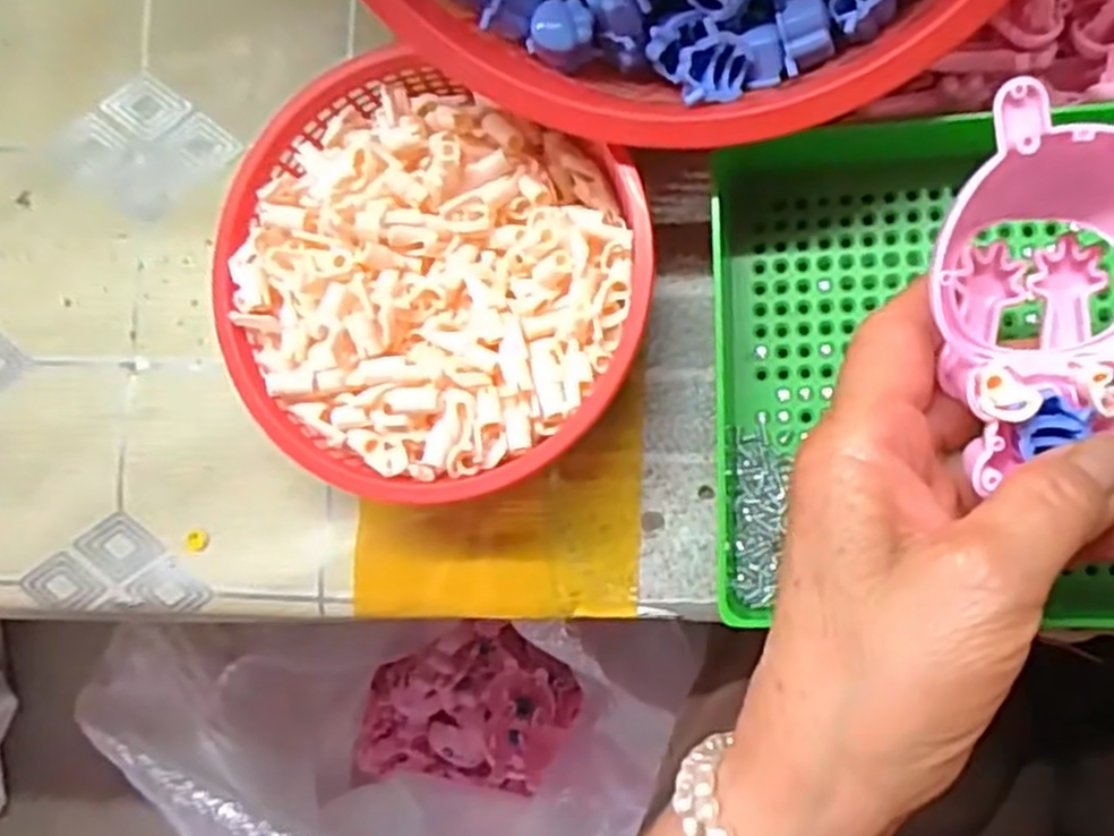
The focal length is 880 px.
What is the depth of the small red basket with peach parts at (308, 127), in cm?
28.4
